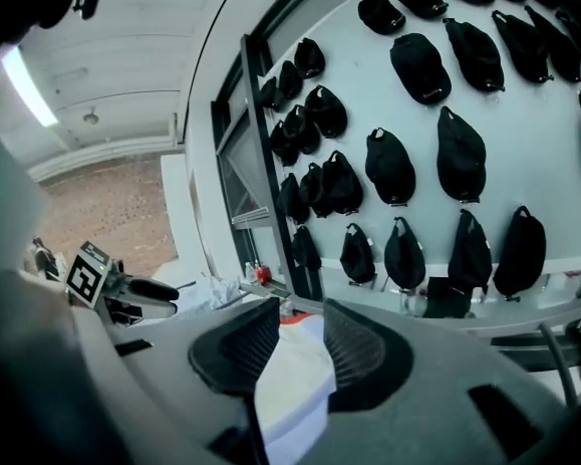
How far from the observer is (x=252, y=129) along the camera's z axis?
2.609 ft

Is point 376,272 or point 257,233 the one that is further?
point 257,233

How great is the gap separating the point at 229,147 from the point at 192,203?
68.2cm

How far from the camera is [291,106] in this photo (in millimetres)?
663

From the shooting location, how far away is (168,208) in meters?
1.230

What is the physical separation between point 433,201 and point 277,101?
864mm

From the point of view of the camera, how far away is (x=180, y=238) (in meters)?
1.303

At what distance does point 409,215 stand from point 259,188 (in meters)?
1.305

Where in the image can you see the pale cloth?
(294, 385)

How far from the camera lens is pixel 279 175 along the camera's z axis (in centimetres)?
83.8

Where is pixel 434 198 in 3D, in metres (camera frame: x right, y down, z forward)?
(0.445, -0.100, 0.343)

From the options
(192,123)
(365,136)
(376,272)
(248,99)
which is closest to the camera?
(365,136)

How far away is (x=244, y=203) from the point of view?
5.361 feet

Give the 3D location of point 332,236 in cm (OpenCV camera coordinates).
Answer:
(20.3, 2.0, 70.7)

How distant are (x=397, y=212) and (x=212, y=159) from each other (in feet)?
5.758

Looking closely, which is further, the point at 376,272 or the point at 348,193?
the point at 376,272

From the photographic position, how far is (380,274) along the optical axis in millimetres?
559

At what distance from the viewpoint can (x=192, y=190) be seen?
140.0cm
